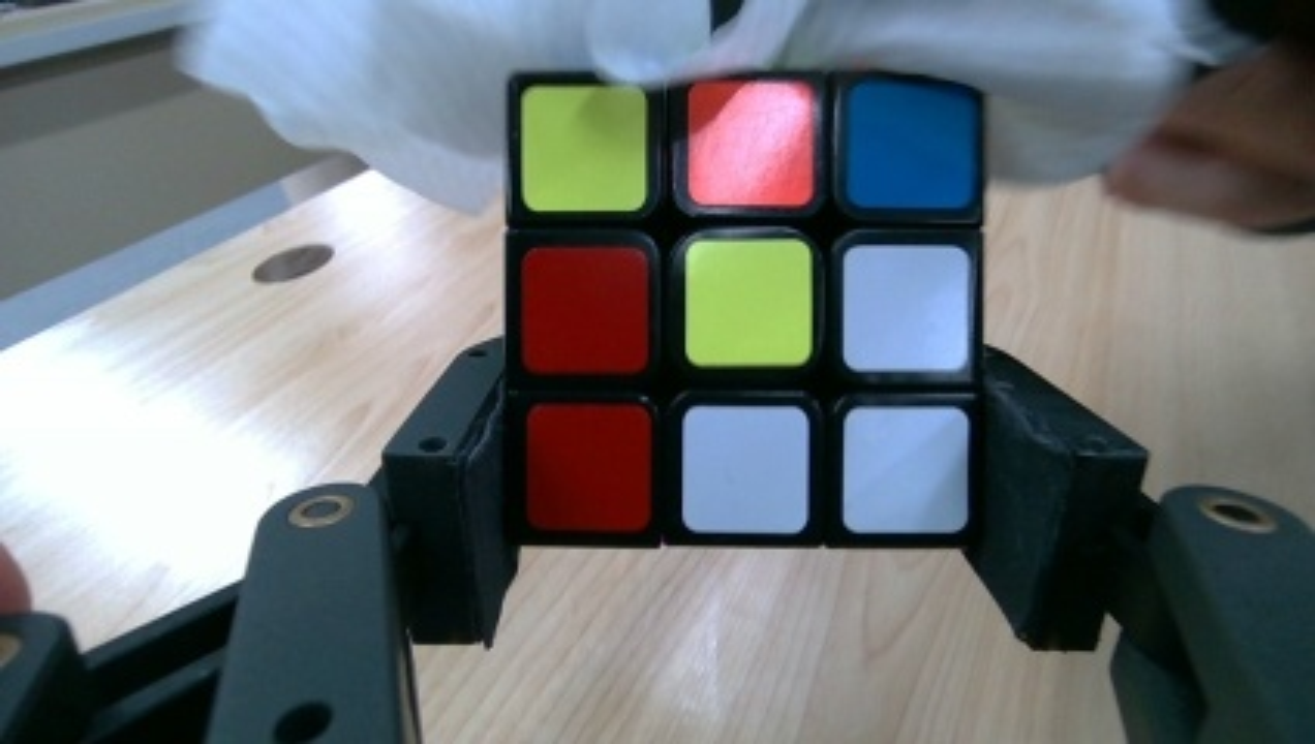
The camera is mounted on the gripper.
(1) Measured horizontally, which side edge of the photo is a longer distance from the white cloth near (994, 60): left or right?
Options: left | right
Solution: left
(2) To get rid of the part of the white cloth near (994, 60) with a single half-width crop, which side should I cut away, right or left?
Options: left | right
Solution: right
